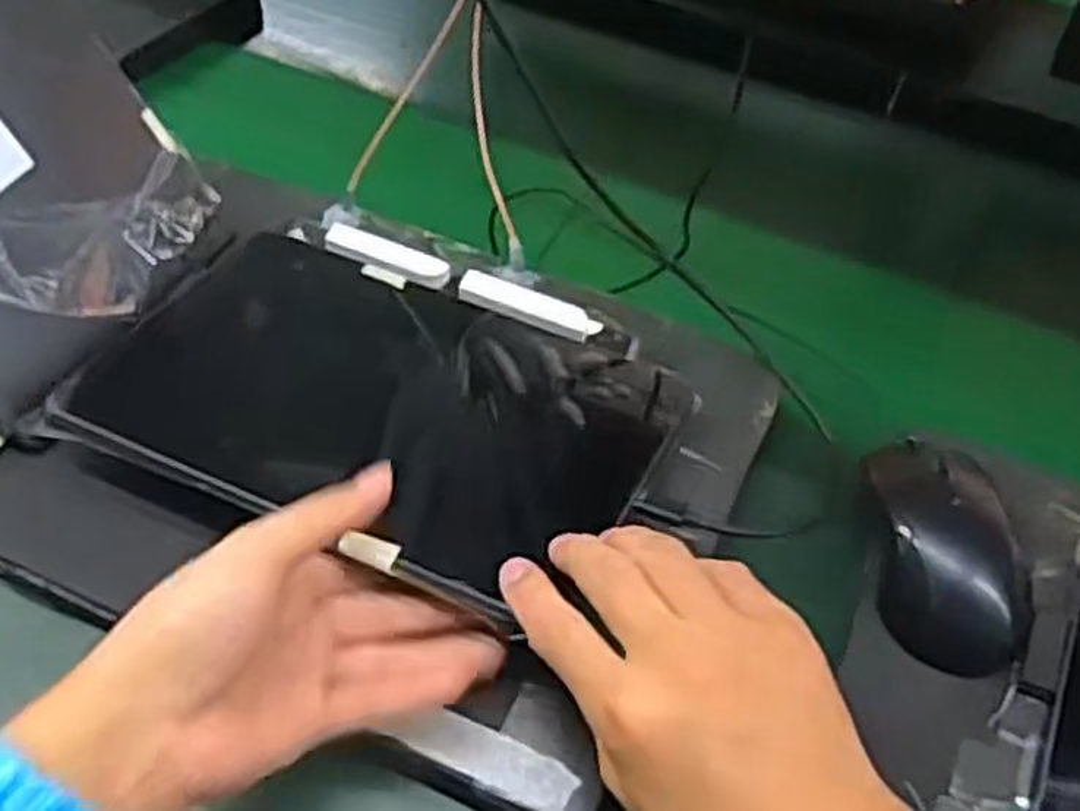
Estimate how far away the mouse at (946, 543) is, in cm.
48.5
